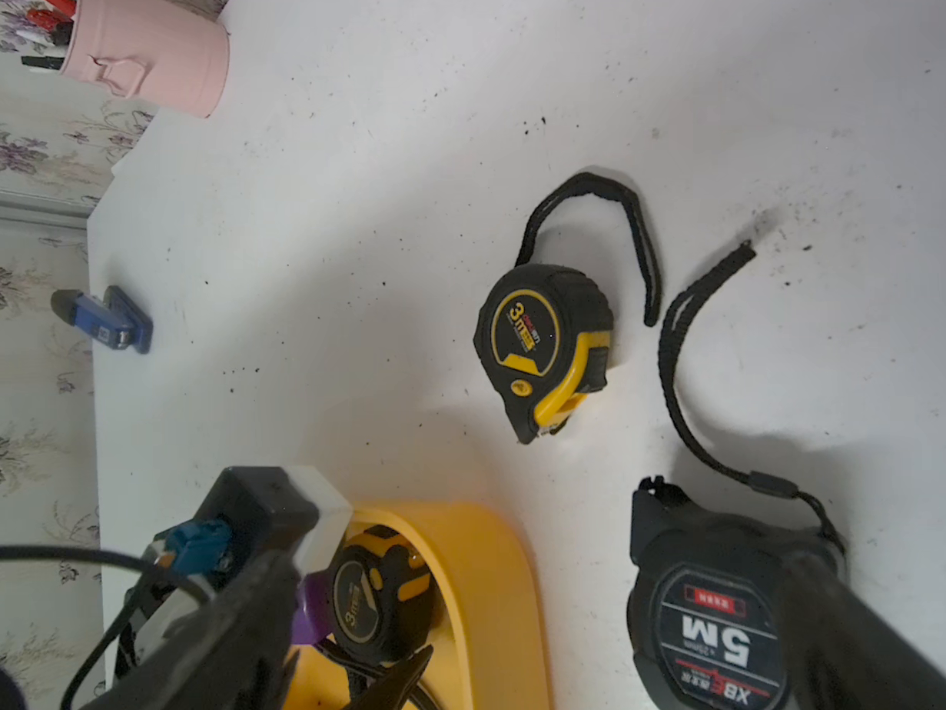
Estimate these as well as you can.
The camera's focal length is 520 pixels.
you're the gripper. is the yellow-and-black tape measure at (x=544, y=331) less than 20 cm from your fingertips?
yes
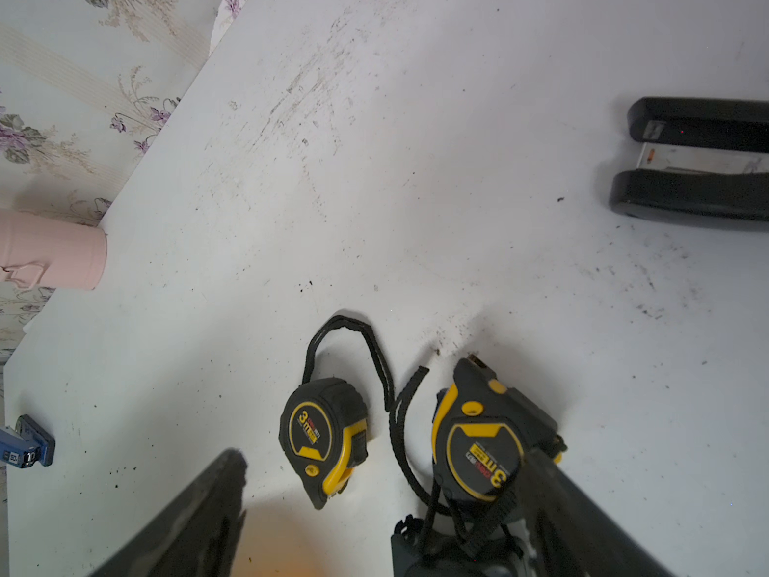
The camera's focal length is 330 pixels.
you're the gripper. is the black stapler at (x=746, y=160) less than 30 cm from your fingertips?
yes
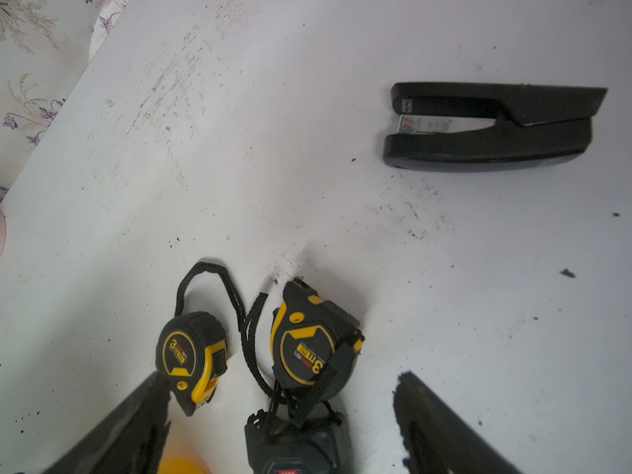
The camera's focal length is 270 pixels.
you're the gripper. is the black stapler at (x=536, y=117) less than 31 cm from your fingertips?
yes
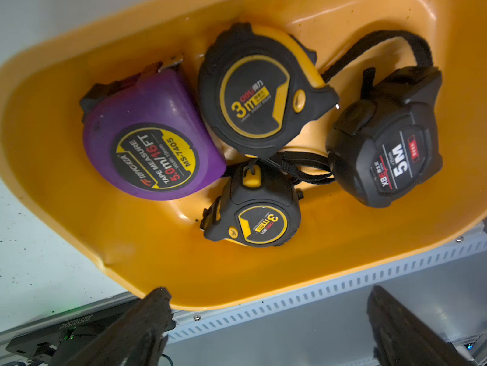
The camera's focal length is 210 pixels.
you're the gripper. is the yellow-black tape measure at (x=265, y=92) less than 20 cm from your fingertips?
yes
